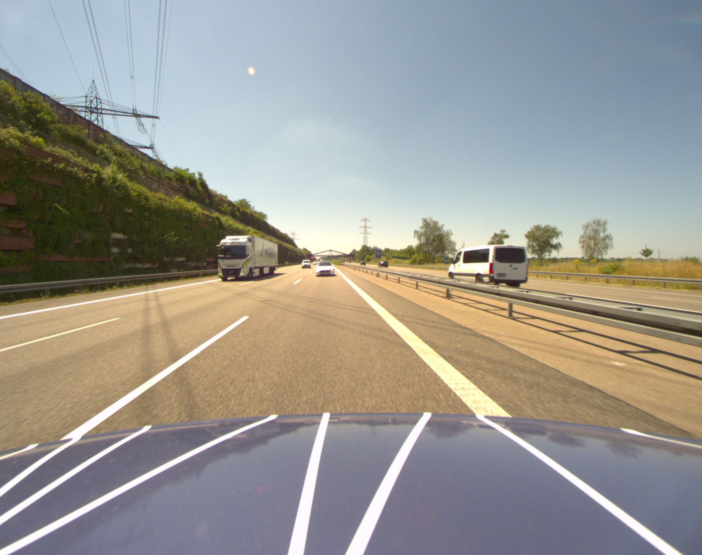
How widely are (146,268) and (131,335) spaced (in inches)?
931

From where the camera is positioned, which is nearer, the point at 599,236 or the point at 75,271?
the point at 75,271

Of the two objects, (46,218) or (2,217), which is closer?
(2,217)

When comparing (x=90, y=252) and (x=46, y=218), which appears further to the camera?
(x=90, y=252)

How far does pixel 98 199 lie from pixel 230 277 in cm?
1108

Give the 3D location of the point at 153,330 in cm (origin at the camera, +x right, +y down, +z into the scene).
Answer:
(-502, 133, 718)

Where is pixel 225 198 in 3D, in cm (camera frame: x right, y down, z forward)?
(-3052, -1911, 6870)

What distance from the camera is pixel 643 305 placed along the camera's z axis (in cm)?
1241

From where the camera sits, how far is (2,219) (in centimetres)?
1391

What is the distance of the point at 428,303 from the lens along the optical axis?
11008 mm

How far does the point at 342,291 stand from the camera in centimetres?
1553

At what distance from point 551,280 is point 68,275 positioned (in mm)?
26192

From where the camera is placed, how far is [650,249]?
69.9 m

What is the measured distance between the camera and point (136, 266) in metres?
24.1

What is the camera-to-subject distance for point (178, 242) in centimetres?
3192

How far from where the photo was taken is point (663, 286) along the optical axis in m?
23.7

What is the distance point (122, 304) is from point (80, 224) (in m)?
12.4

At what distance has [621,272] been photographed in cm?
2832

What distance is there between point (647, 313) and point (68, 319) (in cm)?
1827

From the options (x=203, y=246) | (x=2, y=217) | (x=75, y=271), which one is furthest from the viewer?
(x=203, y=246)

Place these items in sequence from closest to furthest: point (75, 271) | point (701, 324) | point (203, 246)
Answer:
1. point (701, 324)
2. point (75, 271)
3. point (203, 246)

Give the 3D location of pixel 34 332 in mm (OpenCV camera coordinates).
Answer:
(-8126, 1413, 7027)

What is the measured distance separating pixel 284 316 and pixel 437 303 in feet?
18.8
